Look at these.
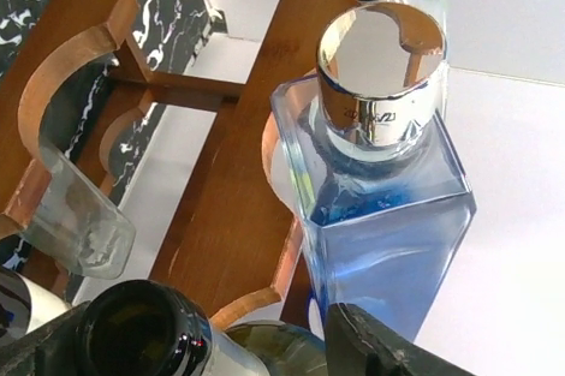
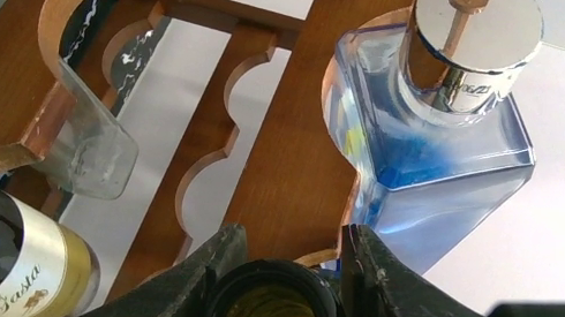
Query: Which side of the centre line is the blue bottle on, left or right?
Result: right
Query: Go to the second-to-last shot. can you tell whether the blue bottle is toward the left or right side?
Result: right
